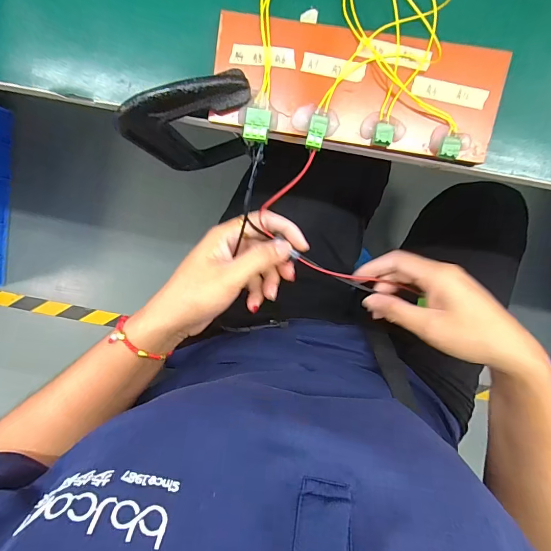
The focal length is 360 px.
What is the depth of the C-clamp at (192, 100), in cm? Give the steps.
Opposite edges: (117, 128), (250, 99)
Physical span ≈ 11.5 cm
Span in the image = sqrt((250 - 117)^2 + (128 - 99)^2) = 136 px
Depth = focal length * physical span / span in the image = 360 * 11.5 / 136 = 30.4 cm
